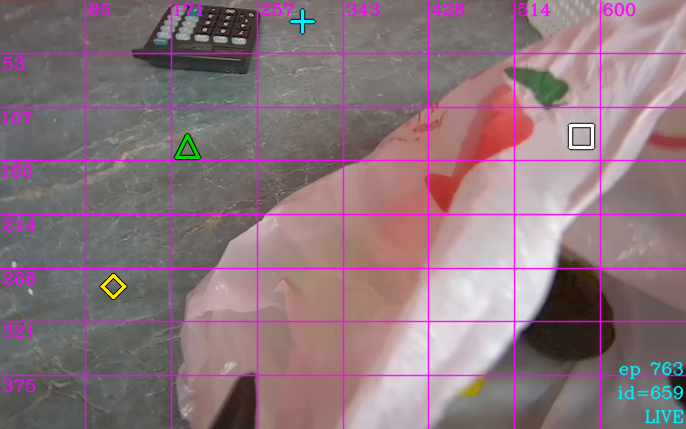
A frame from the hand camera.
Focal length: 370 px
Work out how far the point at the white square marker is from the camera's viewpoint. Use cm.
10.3
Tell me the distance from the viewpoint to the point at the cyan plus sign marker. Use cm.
48.1
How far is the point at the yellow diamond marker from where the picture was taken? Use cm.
28.7
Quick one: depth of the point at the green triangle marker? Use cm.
36.0
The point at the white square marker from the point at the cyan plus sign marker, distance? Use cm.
45.5
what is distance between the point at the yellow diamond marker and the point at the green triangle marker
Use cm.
14.0
